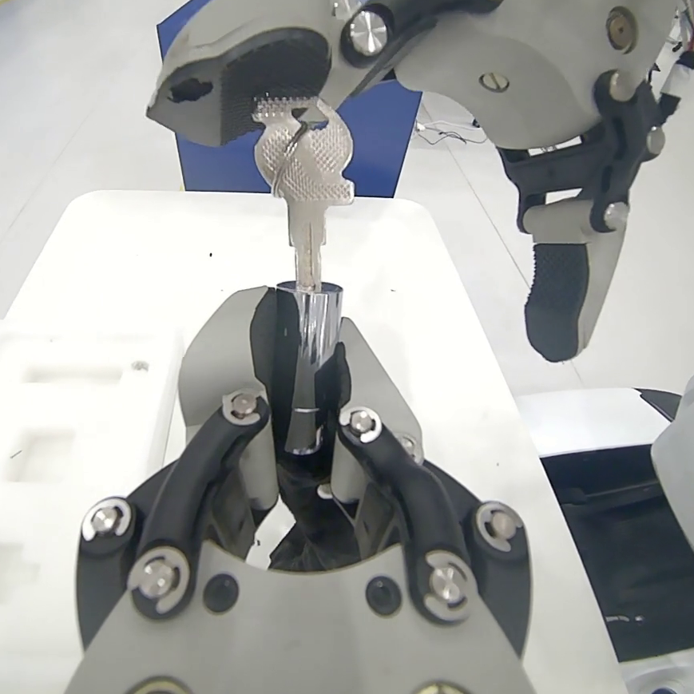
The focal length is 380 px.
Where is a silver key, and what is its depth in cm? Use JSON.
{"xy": [299, 159], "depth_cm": 10.3}
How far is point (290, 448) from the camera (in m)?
0.113
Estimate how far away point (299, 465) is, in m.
0.114
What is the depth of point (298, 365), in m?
0.108
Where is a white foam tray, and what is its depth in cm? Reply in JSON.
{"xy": [44, 425], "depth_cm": 34.4}
